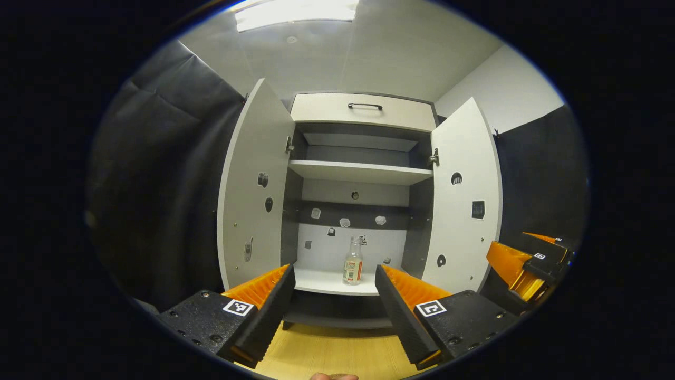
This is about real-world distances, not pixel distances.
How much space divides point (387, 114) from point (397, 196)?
0.399 metres

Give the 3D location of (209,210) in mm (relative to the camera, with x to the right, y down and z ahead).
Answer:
(-598, 97, 627)

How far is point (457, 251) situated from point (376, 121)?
1.542 feet

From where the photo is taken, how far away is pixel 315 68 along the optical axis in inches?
47.21

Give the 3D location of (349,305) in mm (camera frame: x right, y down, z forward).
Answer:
(54, 543, 559)

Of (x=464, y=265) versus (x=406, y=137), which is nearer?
(x=464, y=265)

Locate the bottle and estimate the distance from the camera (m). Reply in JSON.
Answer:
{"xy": [353, 262], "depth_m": 0.488}

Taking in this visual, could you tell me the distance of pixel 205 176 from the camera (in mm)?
597

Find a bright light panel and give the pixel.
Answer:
[295,13]

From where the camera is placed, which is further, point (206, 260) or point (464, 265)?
point (206, 260)

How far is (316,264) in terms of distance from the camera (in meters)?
0.700

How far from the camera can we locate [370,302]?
1.911 ft

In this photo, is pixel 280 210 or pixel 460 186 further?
pixel 280 210

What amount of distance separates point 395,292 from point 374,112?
542 millimetres

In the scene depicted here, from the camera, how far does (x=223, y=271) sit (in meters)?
0.211

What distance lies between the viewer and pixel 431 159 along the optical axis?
17.83 inches

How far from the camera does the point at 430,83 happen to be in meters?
1.223

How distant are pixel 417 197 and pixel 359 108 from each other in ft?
1.398

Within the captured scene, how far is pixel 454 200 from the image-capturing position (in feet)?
1.096

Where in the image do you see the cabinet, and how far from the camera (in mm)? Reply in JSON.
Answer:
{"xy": [363, 110], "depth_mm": 485}

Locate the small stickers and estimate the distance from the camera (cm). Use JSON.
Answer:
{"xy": [344, 222], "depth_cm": 71.2}
